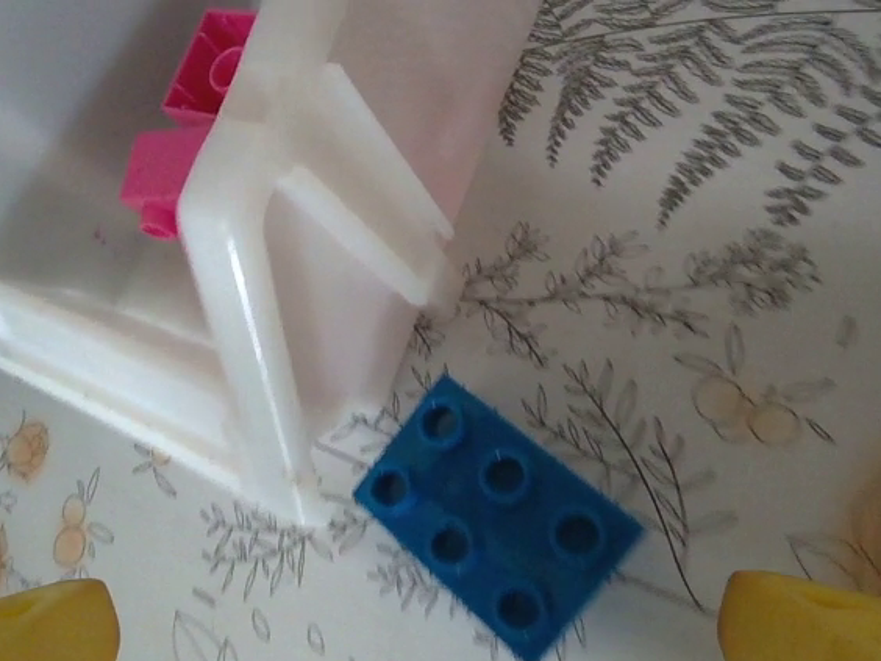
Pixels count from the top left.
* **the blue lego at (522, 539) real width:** 3.0 centimeters
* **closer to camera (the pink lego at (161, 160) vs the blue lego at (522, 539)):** the blue lego
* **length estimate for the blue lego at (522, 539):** 4.6 centimeters
